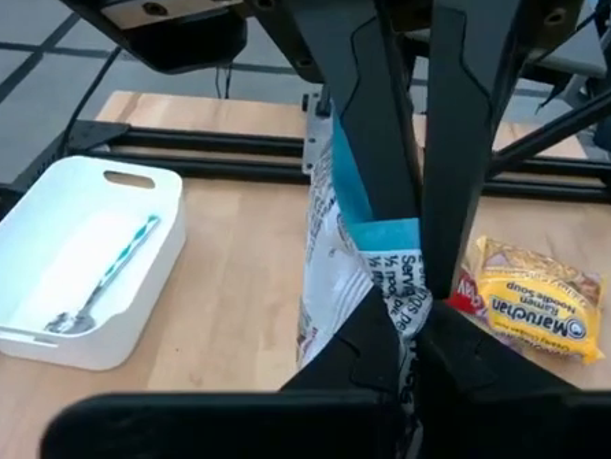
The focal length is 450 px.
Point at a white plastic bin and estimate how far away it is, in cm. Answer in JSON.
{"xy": [62, 261], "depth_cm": 46.2}
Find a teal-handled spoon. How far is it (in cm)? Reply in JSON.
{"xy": [107, 278], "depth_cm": 45.2}
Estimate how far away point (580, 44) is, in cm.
79.5
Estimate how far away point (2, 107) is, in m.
2.026
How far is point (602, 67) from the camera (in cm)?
75.4
